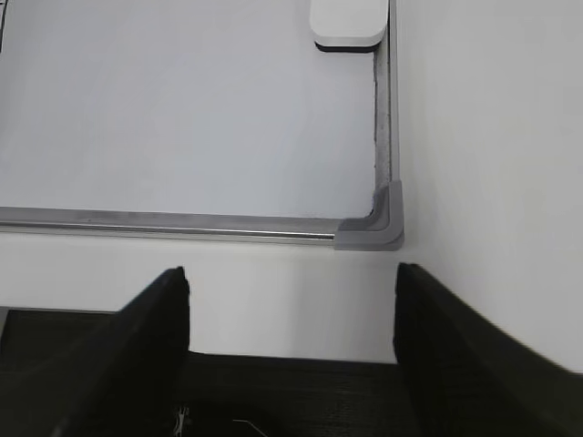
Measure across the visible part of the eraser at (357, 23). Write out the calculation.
Real span ≈ 6.0 cm
Opposite edges: (310, 23), (386, 23)
Span in the image = 386 - 310 = 76 px
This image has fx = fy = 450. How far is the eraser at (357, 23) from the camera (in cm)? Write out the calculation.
Distance from the camera = focal length · real span / span in the image = 450 · 6.0 / 76 = 35.5 cm
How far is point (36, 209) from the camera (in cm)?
33.8
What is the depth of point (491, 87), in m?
0.344
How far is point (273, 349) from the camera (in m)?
0.292
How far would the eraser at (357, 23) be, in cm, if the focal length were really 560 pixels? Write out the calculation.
Distance from the camera = focal length · real span / span in the image = 560 · 6.0 / 76 = 44.2 cm
